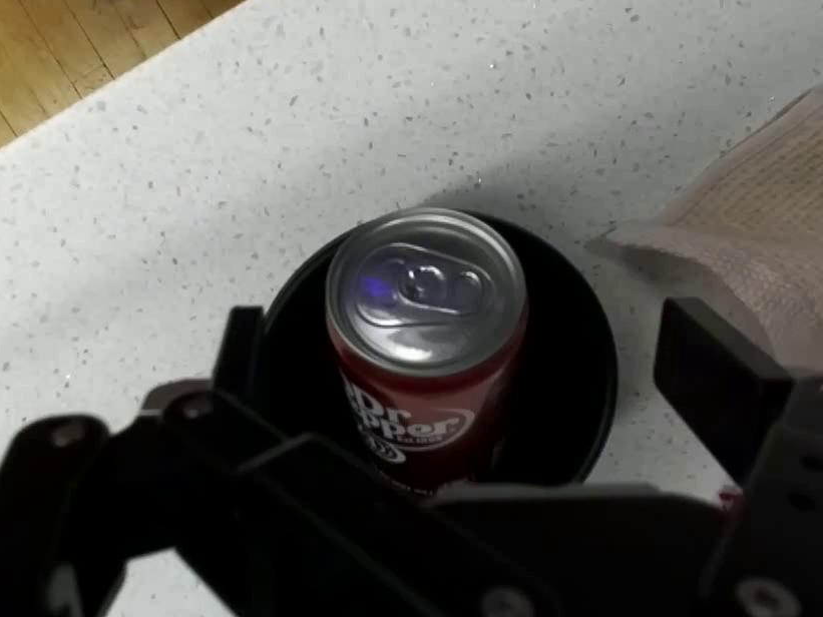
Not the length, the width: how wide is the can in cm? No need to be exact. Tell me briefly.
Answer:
The width across the can works out to 6 cm.
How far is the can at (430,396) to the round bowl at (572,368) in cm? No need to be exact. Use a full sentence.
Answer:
A straight line from the can to the round bowl would be 7 cm long.
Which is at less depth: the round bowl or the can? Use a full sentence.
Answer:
Of the round bowl and the can, nearest the camera position is the can.
